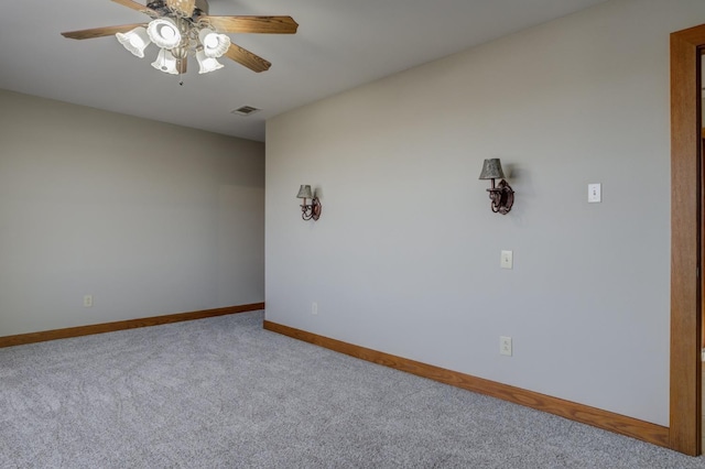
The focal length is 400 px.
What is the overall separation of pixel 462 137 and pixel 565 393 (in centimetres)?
179

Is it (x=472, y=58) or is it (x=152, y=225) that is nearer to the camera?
(x=472, y=58)

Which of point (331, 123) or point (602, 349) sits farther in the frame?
point (331, 123)

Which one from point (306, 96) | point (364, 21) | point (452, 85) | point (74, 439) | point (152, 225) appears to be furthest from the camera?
point (152, 225)

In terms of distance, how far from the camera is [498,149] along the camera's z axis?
271 cm

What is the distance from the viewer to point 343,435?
2164 millimetres

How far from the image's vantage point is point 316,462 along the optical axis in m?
1.90

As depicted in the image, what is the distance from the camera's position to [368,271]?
3.54 metres

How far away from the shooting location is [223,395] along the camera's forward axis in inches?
106

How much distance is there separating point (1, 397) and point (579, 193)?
3.87m

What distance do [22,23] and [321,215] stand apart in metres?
2.57

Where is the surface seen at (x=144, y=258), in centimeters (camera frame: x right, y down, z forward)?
(-245, 28, 476)

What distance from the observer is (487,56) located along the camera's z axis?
278 centimetres

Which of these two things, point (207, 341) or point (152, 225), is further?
point (152, 225)

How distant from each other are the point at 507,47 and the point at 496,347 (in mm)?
2000

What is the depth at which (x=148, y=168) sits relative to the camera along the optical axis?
479 centimetres

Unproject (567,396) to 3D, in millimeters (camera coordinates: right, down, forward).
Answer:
(1280, 965, 2396)

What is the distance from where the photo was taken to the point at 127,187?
4625 mm

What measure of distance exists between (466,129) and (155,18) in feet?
6.67

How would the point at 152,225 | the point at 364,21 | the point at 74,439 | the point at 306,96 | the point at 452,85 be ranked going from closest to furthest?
the point at 74,439
the point at 364,21
the point at 452,85
the point at 306,96
the point at 152,225

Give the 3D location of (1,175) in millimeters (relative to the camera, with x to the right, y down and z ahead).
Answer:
(-3310, -556, 3805)

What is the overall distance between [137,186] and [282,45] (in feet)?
9.39

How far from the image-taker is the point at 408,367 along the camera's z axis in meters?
3.19
